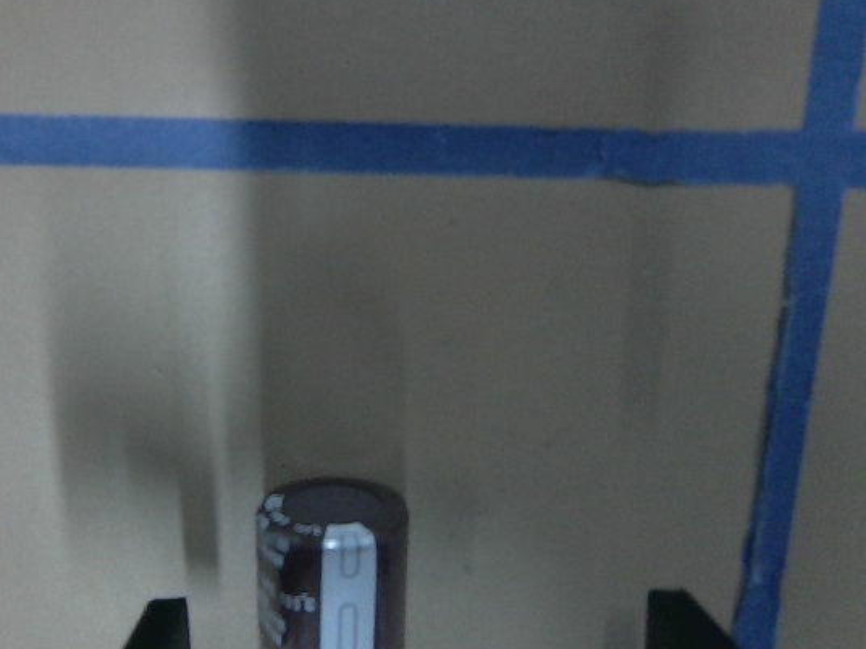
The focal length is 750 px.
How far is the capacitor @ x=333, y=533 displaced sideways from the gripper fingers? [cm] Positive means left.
1.6
